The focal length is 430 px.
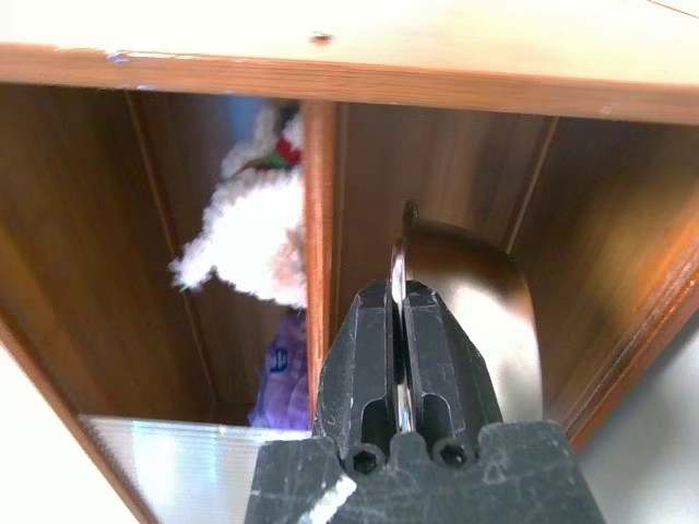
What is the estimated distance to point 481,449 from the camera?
61mm

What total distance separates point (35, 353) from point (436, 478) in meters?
0.31

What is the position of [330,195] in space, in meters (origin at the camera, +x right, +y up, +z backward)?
(-0.007, 0.028, -0.178)

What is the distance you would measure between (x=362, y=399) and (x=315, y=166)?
112 mm

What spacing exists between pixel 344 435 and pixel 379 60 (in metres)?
0.11

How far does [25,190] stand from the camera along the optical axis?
25.8 cm

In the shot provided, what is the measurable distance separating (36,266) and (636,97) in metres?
0.33

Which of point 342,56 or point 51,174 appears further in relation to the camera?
point 51,174

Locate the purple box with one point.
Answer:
[279, 376]

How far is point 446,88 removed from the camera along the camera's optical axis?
0.14 metres

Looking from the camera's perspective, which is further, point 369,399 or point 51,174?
point 51,174

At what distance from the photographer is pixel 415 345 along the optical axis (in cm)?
8.2

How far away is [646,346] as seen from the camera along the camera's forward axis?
0.21 m

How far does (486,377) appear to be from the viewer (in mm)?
78

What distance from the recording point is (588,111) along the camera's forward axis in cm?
13.8

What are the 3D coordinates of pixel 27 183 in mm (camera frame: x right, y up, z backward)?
(-199, 49, -259)

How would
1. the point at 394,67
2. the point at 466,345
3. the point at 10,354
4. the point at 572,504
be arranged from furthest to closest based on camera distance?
the point at 10,354, the point at 394,67, the point at 466,345, the point at 572,504

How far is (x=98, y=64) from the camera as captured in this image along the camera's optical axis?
5.11 inches
